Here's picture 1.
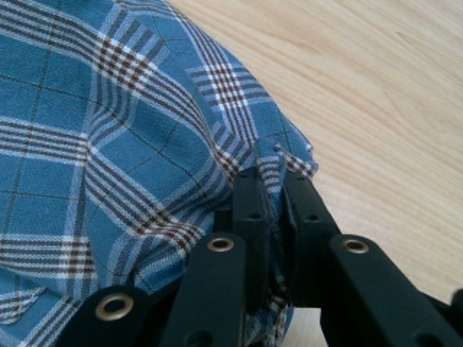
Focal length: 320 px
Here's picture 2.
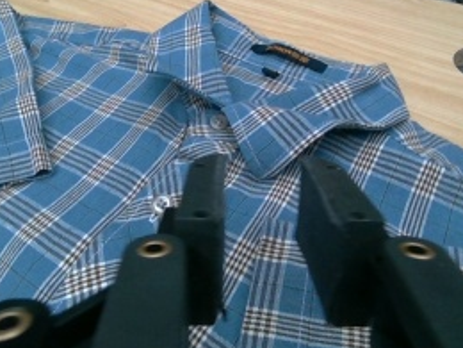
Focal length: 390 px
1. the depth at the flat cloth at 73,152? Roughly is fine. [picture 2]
approximately 9in
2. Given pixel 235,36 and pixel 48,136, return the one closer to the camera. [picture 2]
pixel 48,136
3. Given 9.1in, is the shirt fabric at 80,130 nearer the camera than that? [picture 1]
yes
